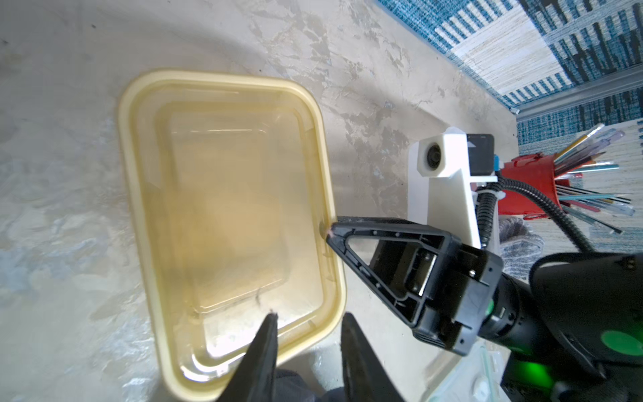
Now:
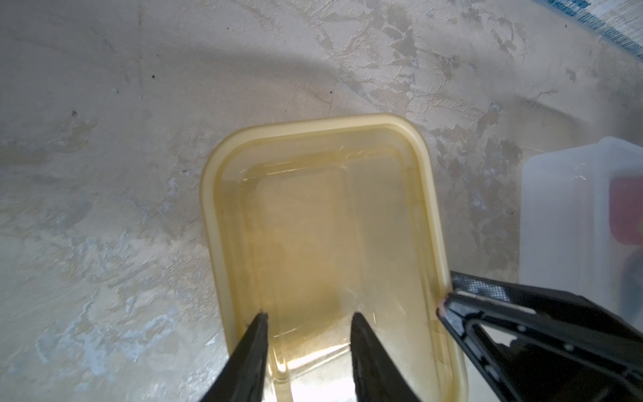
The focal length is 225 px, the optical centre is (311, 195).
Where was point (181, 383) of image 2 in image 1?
[110, 302]
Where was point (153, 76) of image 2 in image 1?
[93, 26]
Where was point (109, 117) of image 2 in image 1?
[44, 53]
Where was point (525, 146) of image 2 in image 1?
[410, 137]
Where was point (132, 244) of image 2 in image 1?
[63, 170]
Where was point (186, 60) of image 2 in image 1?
[127, 19]
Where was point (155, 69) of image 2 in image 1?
[96, 21]
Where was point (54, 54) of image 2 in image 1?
out of view
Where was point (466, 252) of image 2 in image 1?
[368, 209]
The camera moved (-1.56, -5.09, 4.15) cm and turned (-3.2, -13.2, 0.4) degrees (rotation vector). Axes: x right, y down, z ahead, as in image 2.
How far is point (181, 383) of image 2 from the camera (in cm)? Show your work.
Same point in image 1: (110, 302)
Lens distortion: small, but non-square pixels can throw off triangulation
Depth: about 14.1 cm
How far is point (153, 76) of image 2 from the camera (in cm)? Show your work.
Same point in image 1: (93, 26)
Lens distortion: small, but non-square pixels can throw off triangulation
Depth: about 14.2 cm
